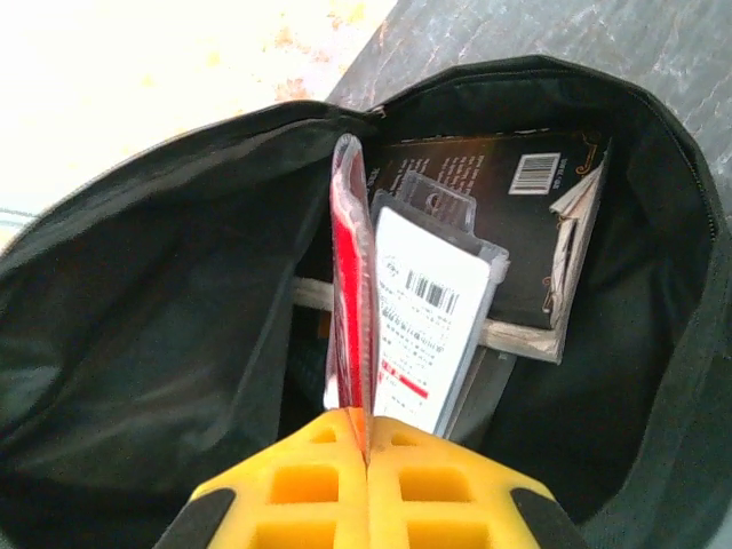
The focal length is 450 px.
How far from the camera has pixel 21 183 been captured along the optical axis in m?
0.701

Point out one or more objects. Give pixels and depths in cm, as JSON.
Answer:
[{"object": "black book", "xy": [503, 212], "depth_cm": 25.9}, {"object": "white-and-red card", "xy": [429, 320], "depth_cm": 24.1}]

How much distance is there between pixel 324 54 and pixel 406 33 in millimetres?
137

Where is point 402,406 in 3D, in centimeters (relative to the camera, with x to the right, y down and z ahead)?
(1.9, 8.3, 27.2)

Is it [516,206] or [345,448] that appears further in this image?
[516,206]

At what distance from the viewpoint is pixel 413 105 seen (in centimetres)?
28.1

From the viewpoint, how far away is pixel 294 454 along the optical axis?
0.074m

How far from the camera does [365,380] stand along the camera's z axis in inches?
3.25

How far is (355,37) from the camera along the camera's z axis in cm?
55.2

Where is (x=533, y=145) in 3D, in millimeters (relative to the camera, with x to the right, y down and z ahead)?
(98, -75, 268)

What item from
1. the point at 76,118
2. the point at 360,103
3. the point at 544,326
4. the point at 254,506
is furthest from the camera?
the point at 76,118

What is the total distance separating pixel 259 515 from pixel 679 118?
0.289 m

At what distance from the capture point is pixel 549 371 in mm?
270

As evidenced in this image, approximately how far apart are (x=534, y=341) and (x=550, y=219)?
2.75 inches

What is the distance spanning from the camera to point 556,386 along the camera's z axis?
265 mm

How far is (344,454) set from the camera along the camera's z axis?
7.4 cm

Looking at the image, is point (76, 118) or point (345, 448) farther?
point (76, 118)

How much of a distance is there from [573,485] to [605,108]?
0.654 ft
